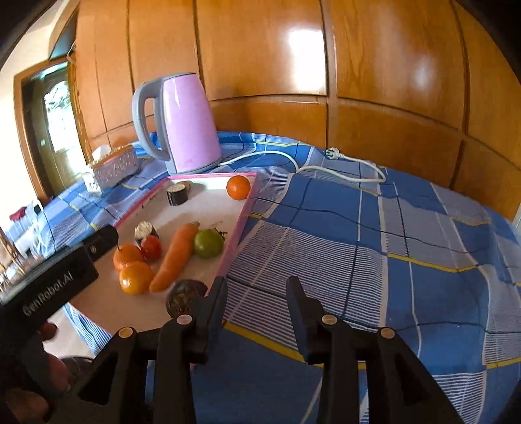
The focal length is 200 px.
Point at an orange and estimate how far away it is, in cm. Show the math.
Position in the image: (237, 186)
Edge pixels: (238, 175), (238, 200)
Apparent span = 200 - 175 = 25 px
Actual span ≈ 3.9 cm
Depth = focal length · actual span / apparent span = 200 · 3.9 / 25 = 31.2 cm
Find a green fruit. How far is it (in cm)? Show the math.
Position in the image: (208, 242)
Edge pixels: (207, 229), (210, 257)
Apparent span = √((210 - 207)² + (257 - 229)²) = 28 px
Actual span ≈ 3.1 cm
Depth = focal length · actual span / apparent span = 200 · 3.1 / 28 = 22.1 cm
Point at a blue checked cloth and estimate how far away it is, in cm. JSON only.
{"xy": [404, 253], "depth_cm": 21.1}
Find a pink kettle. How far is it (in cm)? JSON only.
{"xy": [187, 133], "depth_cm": 37.7}
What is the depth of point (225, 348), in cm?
14.2
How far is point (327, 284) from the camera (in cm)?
18.9
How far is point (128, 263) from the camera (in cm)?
18.1
